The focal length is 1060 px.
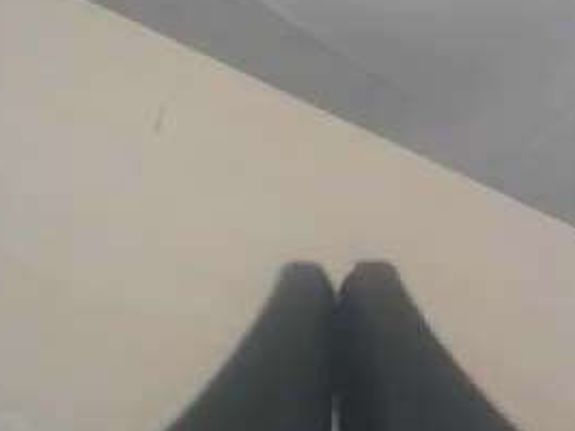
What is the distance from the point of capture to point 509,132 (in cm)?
104.2

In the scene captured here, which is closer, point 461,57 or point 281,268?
point 281,268

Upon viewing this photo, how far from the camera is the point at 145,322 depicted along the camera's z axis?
49.2cm

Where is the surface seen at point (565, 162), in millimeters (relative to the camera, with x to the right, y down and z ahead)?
(286, -54, 1081)

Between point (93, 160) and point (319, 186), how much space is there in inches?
6.28

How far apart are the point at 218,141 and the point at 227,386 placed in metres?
0.532

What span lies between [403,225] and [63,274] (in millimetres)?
261

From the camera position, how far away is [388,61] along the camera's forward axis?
95.9 centimetres

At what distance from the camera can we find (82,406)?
1.449 ft

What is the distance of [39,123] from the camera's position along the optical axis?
536 millimetres

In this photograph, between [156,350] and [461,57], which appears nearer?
[156,350]

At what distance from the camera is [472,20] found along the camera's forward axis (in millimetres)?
935

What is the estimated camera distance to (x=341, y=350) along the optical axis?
95 mm

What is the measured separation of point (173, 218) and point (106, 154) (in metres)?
0.048

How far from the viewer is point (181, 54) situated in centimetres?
65.4

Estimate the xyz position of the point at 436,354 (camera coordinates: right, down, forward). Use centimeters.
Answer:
(1.3, 1.2, 9.3)

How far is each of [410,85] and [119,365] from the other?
0.578m

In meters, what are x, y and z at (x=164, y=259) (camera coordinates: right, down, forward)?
(-0.059, 0.021, 0.524)

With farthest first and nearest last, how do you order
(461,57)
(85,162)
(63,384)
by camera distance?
(461,57)
(85,162)
(63,384)

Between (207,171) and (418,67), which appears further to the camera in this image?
(418,67)

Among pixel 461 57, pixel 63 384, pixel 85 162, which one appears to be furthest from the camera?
pixel 461 57

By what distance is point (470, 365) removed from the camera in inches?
24.30

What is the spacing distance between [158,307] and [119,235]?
41 mm
